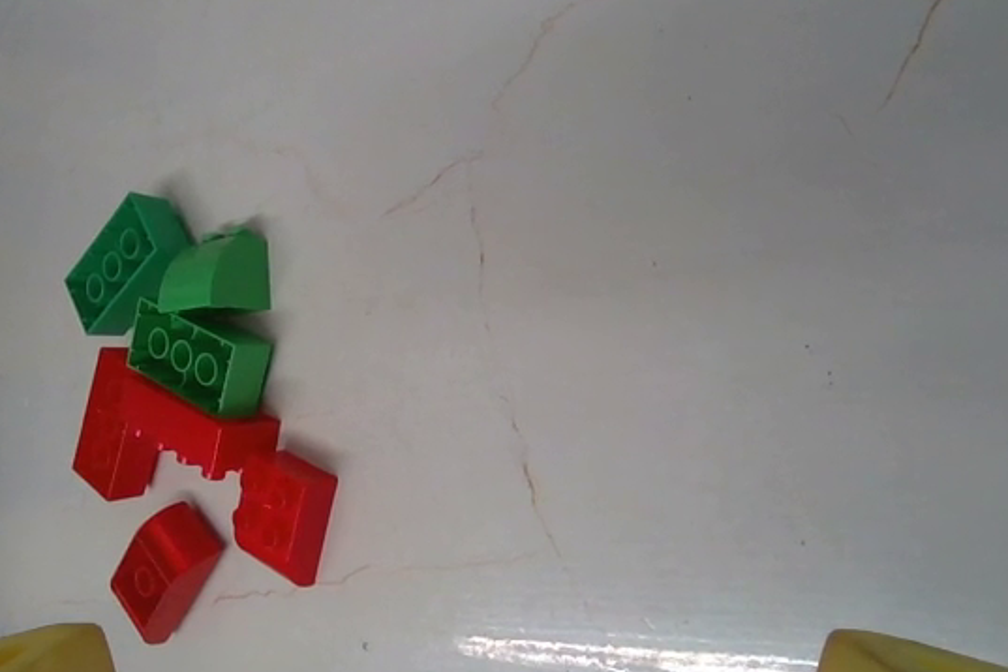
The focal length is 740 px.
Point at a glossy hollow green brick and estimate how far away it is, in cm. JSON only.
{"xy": [122, 269], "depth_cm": 32.0}
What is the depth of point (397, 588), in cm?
27.5
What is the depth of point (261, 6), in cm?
29.8
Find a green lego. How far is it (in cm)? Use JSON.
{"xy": [222, 273], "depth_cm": 28.3}
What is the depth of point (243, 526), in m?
0.286
